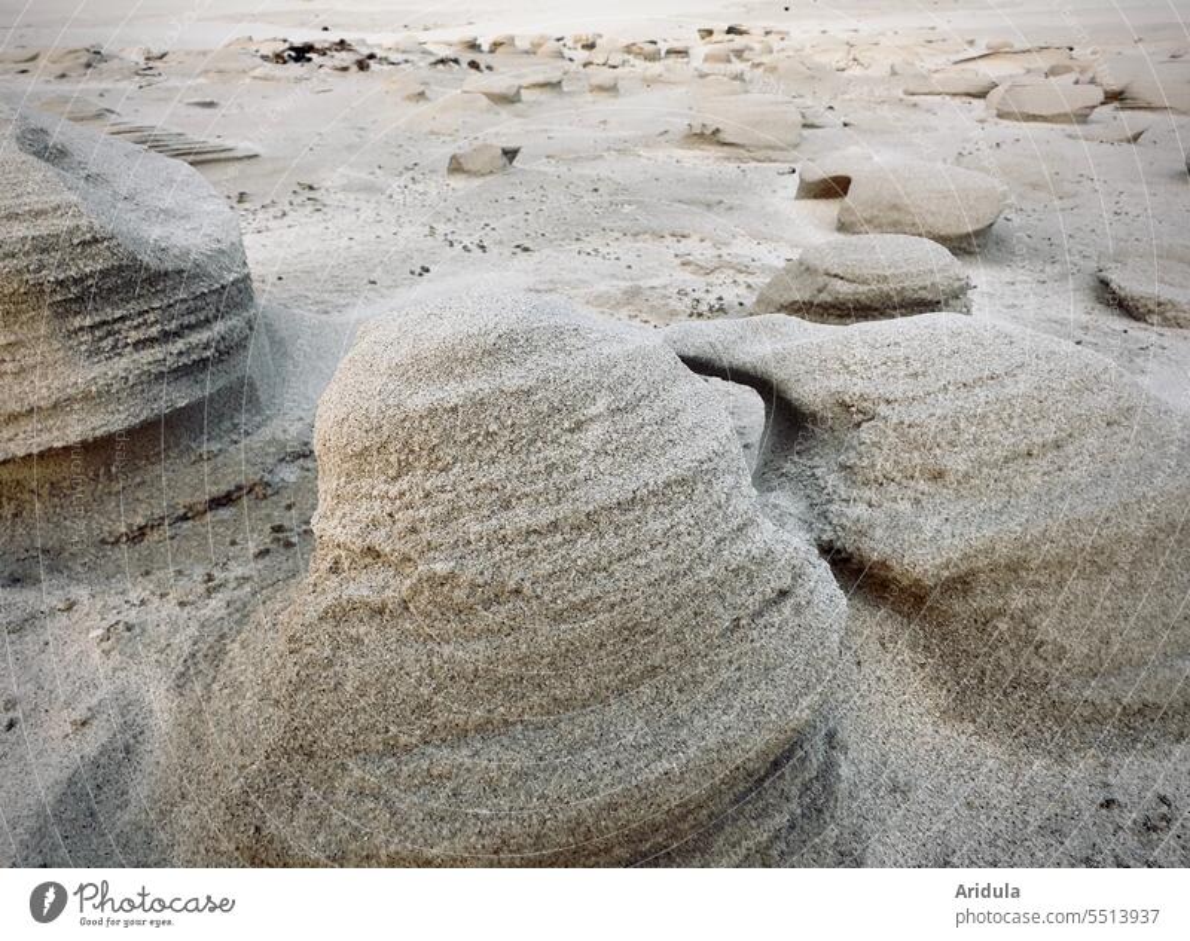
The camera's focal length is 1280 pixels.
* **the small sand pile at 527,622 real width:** 0.18 meters
